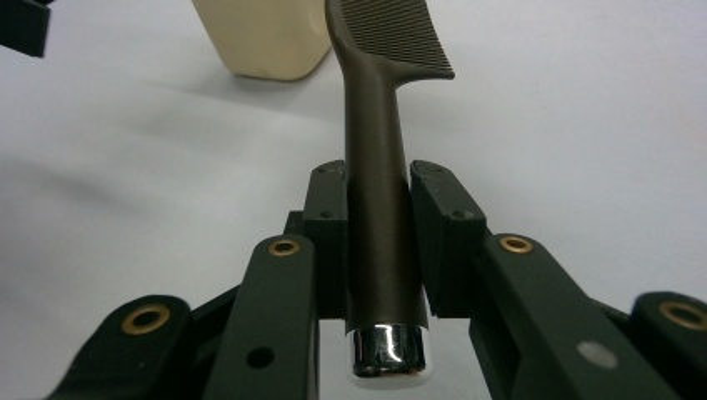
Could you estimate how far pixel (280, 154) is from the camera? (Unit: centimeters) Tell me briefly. Looks like 23.7 centimeters.
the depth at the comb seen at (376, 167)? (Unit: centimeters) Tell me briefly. The depth is 9.5 centimeters.
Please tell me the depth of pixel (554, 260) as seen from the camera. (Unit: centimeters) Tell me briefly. Looks like 6.9 centimeters.
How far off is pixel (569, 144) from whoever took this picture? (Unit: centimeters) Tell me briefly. Roughly 21.0 centimeters from the viewpoint.
